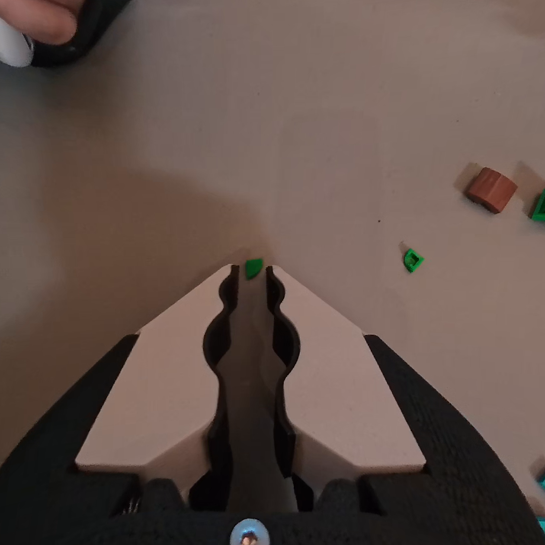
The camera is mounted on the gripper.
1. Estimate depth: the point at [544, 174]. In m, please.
0.174
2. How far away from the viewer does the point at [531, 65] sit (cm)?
19.7
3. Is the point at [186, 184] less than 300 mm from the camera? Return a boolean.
True
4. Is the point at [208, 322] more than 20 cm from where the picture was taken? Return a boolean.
False
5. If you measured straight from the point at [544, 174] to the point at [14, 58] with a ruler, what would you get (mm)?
254
